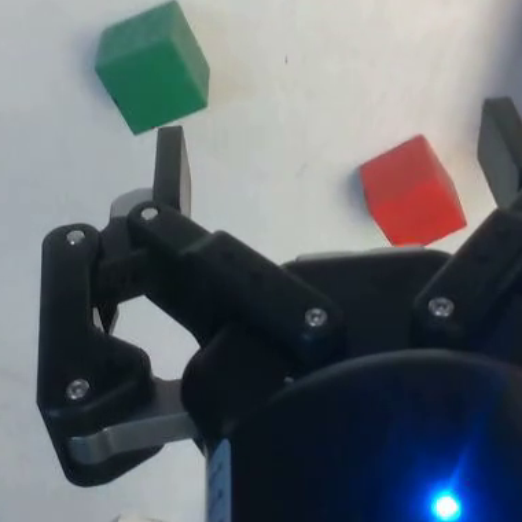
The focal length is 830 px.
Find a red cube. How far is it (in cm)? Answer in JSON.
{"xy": [412, 190], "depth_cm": 52.9}
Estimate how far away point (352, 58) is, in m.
0.525
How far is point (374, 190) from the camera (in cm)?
55.0
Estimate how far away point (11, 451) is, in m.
0.794
